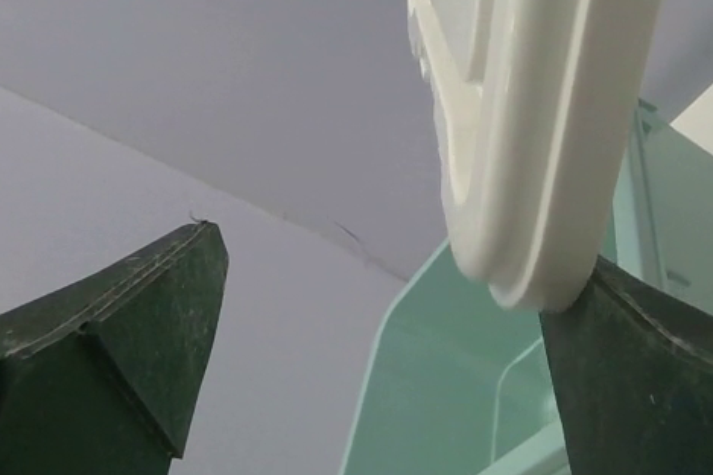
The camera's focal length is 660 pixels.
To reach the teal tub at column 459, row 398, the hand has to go right.
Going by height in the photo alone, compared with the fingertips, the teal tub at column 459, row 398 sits lower.
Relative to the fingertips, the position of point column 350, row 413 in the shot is lower.
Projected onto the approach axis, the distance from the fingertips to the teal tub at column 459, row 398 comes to 8.9 centimeters.
